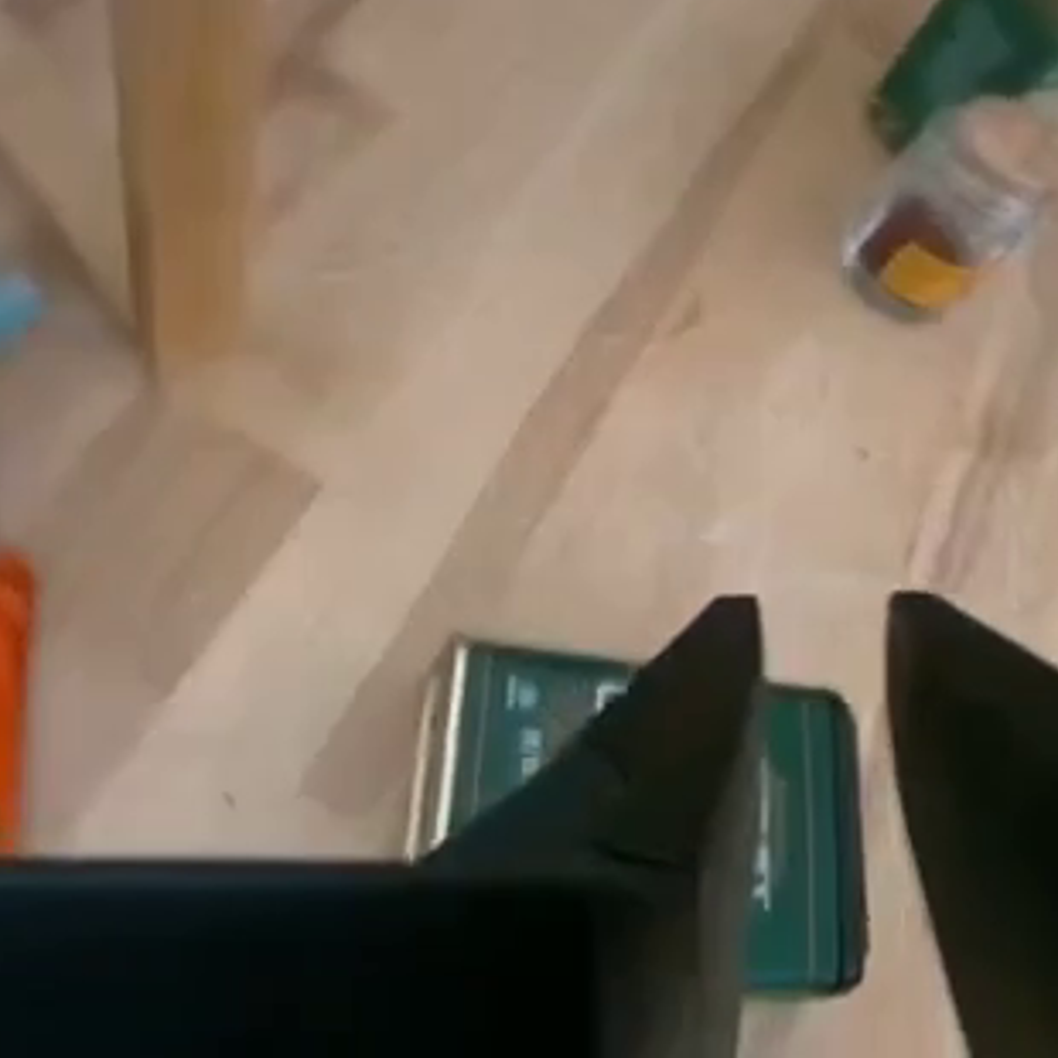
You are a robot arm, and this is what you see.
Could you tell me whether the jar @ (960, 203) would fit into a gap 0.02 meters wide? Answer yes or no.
No.

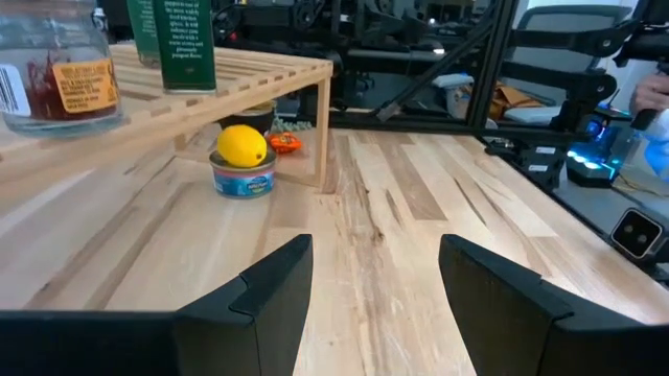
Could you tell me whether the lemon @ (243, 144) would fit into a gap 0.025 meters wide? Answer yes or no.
No.

